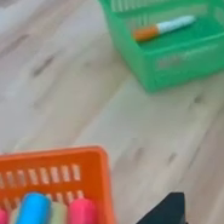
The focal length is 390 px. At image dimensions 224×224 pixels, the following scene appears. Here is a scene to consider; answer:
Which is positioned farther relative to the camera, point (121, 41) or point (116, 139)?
point (121, 41)

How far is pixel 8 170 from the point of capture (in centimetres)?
26.6

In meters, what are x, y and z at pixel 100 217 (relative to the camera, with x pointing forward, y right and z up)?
(0.254, -0.007, -0.068)

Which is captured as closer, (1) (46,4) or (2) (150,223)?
(2) (150,223)

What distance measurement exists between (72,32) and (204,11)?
0.498 ft

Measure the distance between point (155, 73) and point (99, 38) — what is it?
0.110 metres

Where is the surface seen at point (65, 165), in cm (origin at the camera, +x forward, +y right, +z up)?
(26.8, -2.9, -3.6)

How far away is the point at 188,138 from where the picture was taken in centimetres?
34.1

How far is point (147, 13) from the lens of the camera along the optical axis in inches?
17.04

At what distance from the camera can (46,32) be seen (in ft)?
1.491

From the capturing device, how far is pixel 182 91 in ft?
1.252

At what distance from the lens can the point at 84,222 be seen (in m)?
0.266

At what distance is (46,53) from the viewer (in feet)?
1.403

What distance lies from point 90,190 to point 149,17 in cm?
23.0

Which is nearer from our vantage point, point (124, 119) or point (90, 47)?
point (124, 119)

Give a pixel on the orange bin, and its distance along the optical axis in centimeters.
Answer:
[15, 171], 26.7 centimeters

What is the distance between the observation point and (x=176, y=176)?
0.313m

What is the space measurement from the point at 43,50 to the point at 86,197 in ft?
0.660
